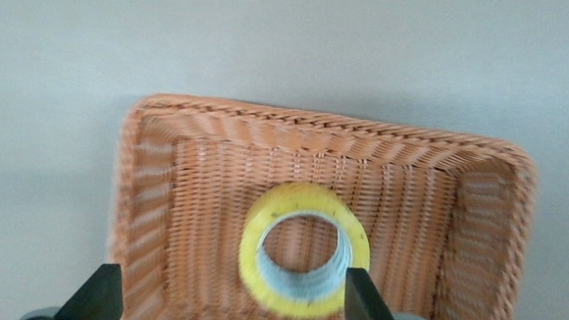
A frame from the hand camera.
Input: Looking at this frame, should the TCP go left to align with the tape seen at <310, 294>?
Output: no
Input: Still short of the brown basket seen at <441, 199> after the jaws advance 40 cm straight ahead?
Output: no
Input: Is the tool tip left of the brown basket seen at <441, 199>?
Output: yes
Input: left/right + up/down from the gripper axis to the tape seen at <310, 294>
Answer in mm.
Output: Shift 57 mm right and 88 mm down.
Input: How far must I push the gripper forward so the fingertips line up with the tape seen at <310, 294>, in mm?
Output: 169 mm more.
